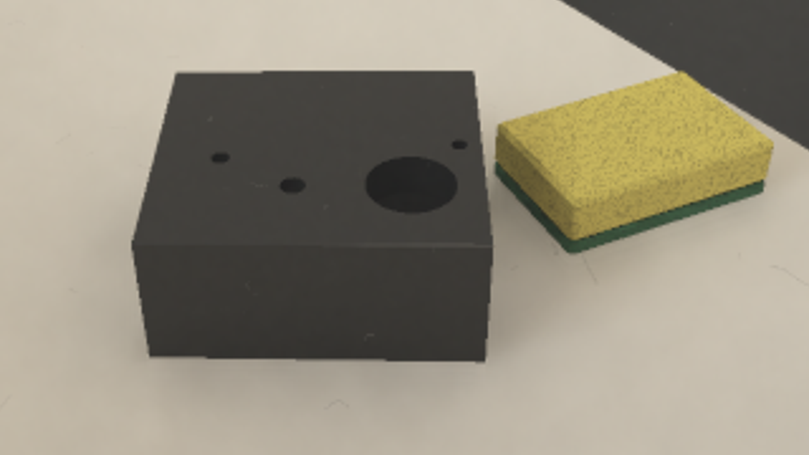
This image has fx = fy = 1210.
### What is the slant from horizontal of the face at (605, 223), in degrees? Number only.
88

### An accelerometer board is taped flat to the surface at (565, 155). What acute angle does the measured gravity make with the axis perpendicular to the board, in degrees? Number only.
0

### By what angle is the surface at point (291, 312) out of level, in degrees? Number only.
90

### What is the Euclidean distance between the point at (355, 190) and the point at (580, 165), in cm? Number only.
9.8

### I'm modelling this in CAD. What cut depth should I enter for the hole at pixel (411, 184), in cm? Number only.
1.6

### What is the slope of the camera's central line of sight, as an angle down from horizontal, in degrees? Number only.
40

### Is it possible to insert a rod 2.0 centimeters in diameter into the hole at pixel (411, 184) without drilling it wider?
yes

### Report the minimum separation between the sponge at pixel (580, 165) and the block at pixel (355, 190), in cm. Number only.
1.0

